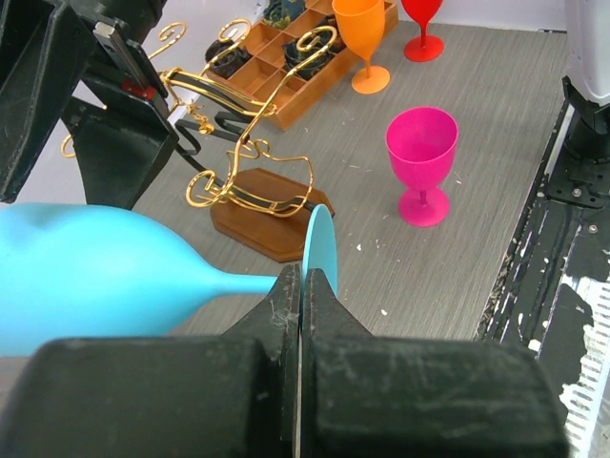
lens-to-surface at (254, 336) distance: 8 centimetres
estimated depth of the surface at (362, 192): 61 centimetres
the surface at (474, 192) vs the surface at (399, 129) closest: The surface at (399, 129)
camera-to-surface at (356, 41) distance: 62 centimetres
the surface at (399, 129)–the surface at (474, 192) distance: 18 centimetres
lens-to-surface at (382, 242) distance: 56 centimetres
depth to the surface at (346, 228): 59 centimetres
